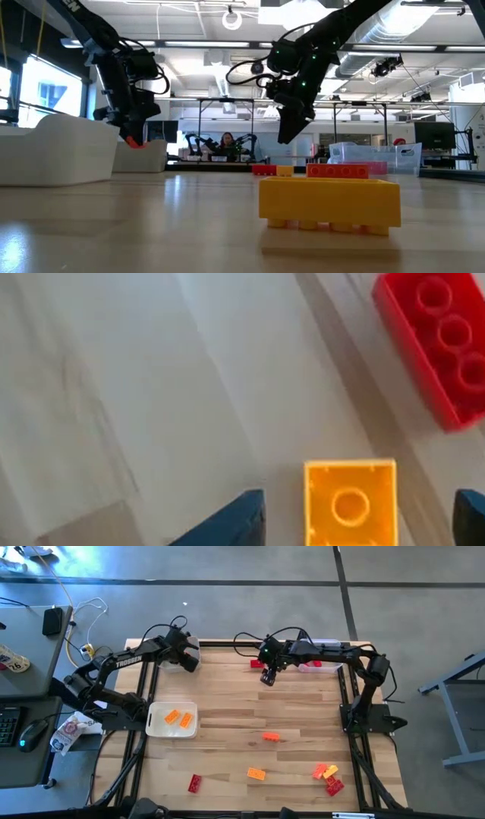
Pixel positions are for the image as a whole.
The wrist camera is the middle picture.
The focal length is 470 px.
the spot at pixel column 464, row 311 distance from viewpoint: 16 centimetres
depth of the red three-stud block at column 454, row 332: 16 centimetres
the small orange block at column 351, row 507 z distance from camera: 16 centimetres
